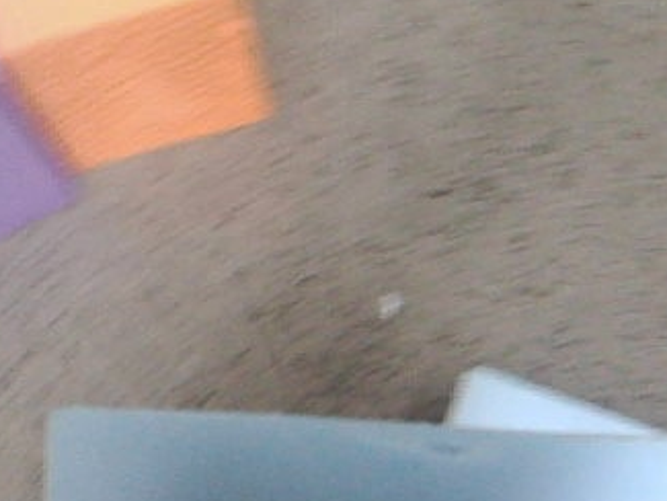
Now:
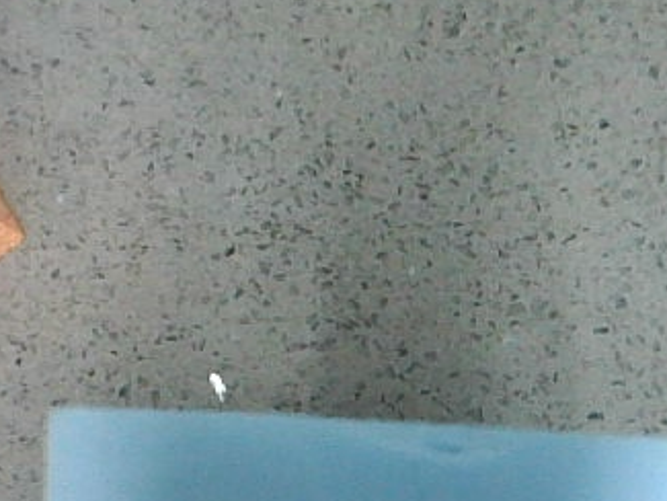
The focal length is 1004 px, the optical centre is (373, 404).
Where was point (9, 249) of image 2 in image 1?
[250, 123]
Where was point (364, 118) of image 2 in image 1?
[600, 123]
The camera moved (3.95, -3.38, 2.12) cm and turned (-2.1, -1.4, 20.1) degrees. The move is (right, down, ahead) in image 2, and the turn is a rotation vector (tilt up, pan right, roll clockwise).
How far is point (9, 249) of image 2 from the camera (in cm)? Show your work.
Match in image 1: (250, 123)
Lens distortion: small
With the camera's turn undone = (250, 123) rotated by (2.1, 1.4, -20.1) degrees = (177, 141)
Shift in x = 177 - 9 = 168 px
Pixels from centre = 177 - 373 = -196 px
Depth = (focal length * move right - pixels from centre * move ahead) / shift = (1004 * 3.95 - (-196) * 2.12) / 168 = (3965.8 - (-415.52)) / 168 = 4381.32 / 168 = 26.1 cm
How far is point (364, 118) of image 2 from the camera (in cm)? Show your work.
Match in image 1: (600, 123)
Lens distortion: small
With the camera's turn undone = (600, 123) rotated by (2.1, 1.4, -20.1) degrees = (509, 16)
Shift in x = 509 - 364 = 145 px
Pixels from centre = 509 - 373 = 136 px
Depth = (focal length * move right - pixels from centre * move ahead) / shift = (1004 * 3.95 - 136 * 2.12) / 145 = (3965.8 - 288.32) / 145 = 3677.48 / 145 = 25.4 cm
